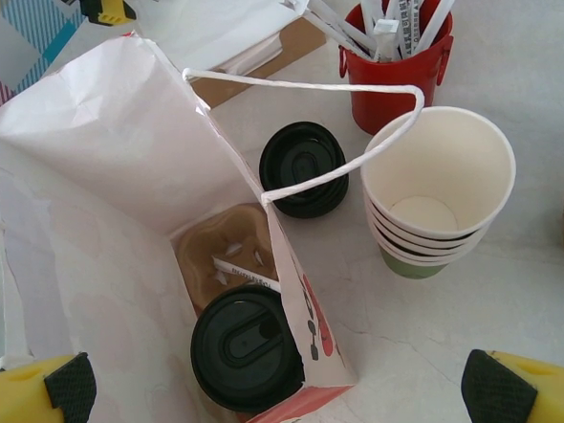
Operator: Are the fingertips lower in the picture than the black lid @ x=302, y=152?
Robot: Yep
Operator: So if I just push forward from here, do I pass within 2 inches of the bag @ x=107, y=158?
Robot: Nope
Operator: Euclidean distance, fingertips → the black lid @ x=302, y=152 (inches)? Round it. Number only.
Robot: 13
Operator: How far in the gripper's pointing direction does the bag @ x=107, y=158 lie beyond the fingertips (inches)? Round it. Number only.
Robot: 8
